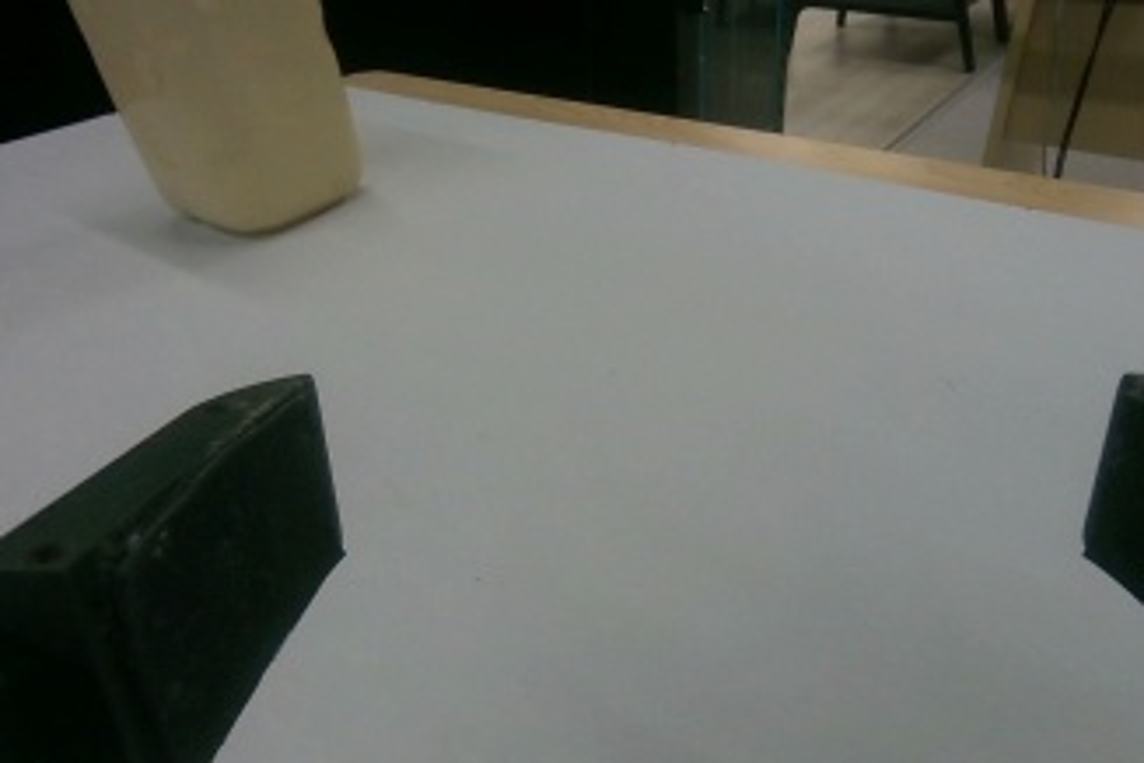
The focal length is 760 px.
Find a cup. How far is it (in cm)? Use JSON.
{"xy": [225, 110], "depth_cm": 33.3}
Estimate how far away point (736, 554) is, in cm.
20.3
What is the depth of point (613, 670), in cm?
17.7
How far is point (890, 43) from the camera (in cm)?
345.3
